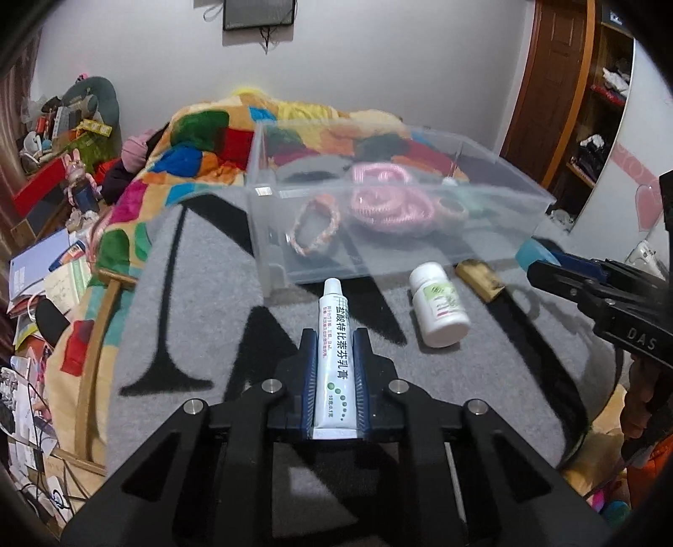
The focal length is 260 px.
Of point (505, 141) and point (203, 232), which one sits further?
point (505, 141)

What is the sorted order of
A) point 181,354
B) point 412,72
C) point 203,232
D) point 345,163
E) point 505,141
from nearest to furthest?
1. point 181,354
2. point 203,232
3. point 345,163
4. point 412,72
5. point 505,141

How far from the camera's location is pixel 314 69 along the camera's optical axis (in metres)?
1.226

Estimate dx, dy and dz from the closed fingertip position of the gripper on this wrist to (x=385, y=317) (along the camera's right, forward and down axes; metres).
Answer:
(0.031, 0.029, -0.006)

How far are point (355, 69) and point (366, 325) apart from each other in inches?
68.48

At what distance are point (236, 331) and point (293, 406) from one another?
89mm

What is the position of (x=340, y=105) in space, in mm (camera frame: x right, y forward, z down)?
(27, 1461, -1106)

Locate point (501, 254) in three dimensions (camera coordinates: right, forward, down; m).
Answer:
(0.156, 0.209, -0.017)

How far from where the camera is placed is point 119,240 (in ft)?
1.075

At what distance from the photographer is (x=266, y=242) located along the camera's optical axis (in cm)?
13.6

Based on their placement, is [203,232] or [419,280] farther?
[203,232]

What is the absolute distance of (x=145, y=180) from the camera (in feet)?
1.397

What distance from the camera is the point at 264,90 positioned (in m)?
1.253

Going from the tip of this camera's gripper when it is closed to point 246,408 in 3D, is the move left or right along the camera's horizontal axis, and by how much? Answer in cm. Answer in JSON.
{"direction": "left", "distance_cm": 2.5}

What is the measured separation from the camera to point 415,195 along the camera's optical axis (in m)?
0.138

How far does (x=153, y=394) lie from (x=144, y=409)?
0.011 metres

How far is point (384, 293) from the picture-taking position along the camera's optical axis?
174mm

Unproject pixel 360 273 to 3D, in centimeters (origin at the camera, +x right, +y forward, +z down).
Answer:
(1.6, 18.0, 0.1)

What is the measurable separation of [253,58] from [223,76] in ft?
0.696

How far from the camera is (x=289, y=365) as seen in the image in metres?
0.088

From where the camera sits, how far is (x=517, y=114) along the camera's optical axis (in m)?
1.521

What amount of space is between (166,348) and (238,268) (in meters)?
0.078

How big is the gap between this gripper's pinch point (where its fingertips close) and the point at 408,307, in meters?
0.060

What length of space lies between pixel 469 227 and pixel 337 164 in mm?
164

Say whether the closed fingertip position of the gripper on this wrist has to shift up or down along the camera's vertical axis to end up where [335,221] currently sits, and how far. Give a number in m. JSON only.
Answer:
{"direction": "up", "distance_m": 0.062}

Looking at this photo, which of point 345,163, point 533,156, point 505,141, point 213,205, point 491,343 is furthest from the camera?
point 505,141

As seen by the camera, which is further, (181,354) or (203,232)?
(203,232)
